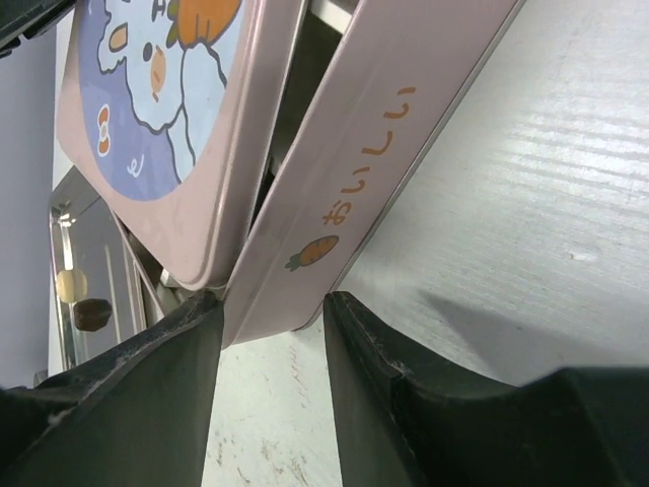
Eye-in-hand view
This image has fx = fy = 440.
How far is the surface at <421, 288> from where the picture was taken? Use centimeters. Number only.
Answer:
16.2
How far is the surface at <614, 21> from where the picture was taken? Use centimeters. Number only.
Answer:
11.8
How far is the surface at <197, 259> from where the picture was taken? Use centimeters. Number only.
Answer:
14.1
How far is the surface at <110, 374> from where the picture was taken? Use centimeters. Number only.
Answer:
7.1
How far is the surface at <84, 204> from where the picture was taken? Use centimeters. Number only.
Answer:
42.8
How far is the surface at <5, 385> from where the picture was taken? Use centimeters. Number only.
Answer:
61.9
